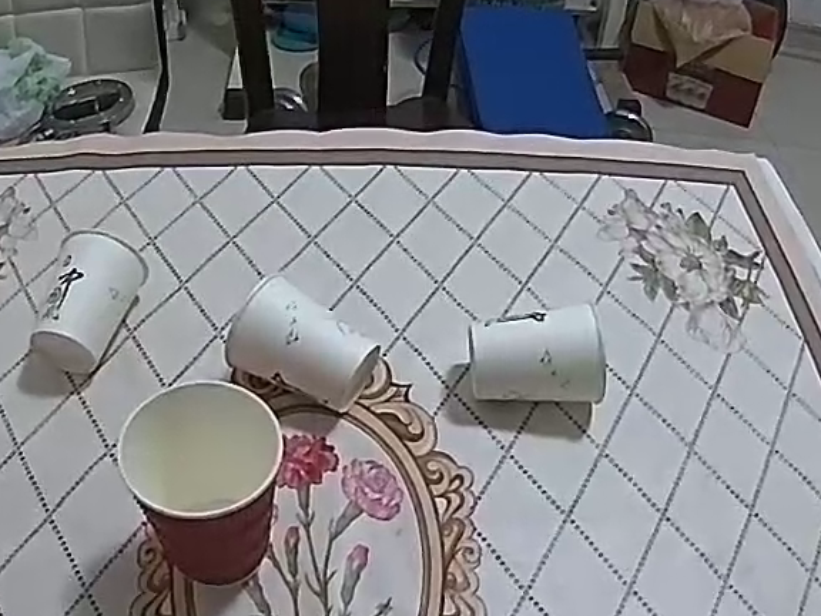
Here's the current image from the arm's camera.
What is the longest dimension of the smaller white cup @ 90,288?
10.4 cm

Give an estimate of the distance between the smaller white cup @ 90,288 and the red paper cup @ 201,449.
20.0 cm

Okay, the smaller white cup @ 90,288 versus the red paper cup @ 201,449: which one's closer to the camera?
The red paper cup

